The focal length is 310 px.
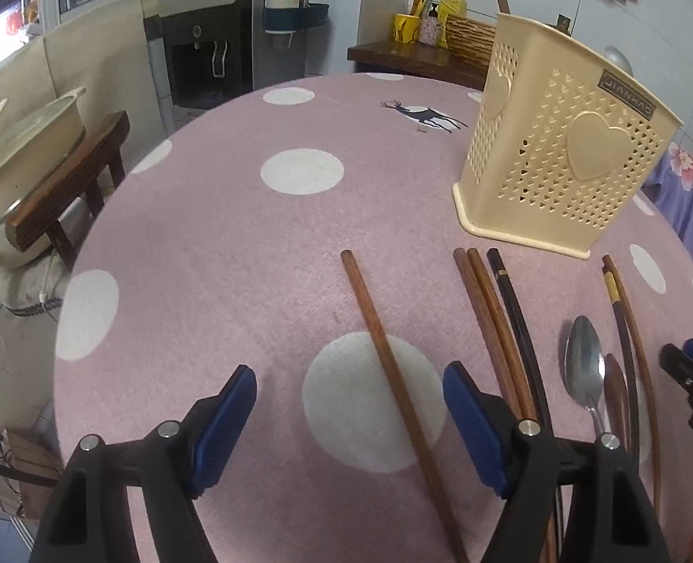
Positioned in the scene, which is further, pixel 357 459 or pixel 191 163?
pixel 191 163

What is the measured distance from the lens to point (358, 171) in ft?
0.813

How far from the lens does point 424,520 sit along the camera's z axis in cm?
10.3

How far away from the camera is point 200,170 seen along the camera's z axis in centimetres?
24.1

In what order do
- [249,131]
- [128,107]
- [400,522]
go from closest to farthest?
1. [400,522]
2. [249,131]
3. [128,107]

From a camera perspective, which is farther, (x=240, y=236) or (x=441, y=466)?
(x=240, y=236)

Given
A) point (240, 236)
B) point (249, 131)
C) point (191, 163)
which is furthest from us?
point (249, 131)

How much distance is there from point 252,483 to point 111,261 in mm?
179

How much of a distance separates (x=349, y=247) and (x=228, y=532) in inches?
6.84

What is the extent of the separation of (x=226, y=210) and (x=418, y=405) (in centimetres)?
18.2

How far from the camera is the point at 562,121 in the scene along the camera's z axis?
0.417 feet

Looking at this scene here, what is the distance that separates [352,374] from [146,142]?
97.9 centimetres

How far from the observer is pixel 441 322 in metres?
0.166

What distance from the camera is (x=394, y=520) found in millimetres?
103

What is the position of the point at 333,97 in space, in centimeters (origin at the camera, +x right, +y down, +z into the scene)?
(-1.8, -24.6, 35.8)

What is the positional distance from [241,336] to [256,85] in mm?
750

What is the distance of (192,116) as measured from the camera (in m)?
0.734

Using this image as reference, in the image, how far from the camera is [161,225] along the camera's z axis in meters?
0.199

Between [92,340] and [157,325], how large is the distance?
5.2 cm

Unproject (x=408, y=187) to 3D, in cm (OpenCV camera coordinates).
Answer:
(5.0, -7.7, 23.9)

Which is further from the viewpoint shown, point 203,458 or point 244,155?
point 244,155

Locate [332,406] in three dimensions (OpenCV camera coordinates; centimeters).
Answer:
(-0.7, 5.8, 13.5)

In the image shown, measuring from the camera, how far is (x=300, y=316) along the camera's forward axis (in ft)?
0.533
